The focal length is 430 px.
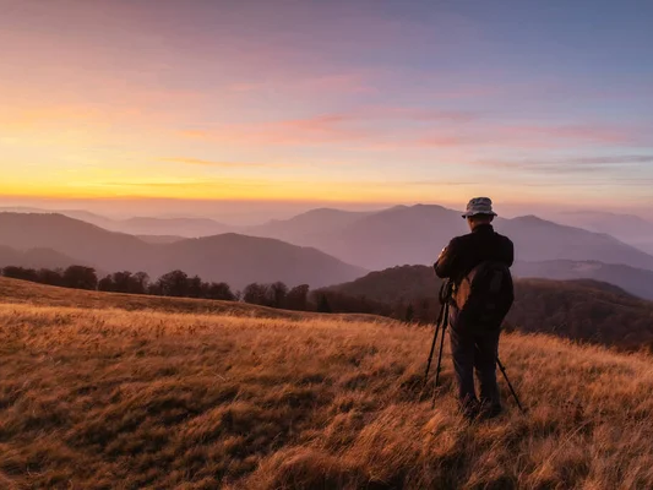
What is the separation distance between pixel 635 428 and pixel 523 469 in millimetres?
2281

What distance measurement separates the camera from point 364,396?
7094mm

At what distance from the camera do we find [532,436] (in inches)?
225

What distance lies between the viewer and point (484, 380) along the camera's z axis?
650cm

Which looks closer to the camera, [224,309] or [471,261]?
[471,261]

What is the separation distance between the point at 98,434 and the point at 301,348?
455cm

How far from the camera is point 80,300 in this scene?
3171cm

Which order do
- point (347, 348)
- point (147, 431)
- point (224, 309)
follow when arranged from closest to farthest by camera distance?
point (147, 431) < point (347, 348) < point (224, 309)

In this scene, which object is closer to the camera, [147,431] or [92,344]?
[147,431]

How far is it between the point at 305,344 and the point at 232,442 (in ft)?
15.2

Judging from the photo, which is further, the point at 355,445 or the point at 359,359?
the point at 359,359

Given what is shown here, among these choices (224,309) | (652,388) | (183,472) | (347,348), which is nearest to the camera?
(183,472)

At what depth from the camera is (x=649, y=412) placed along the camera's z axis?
6724 mm

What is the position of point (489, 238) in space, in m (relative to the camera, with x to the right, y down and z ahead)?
(2.31, -0.09, 6.08)

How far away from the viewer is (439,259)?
620 cm

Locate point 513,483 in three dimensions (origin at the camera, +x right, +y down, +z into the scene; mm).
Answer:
(2080, 2648, 4764)

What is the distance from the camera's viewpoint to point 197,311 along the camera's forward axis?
32.1 m

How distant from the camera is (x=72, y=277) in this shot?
7988 cm

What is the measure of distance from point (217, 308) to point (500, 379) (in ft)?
99.0

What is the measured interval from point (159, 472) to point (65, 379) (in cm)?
396

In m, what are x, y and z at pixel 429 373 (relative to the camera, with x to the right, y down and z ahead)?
(2.01, 2.50, 8.38)

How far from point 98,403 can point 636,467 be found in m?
7.55

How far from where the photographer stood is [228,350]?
32.8 feet
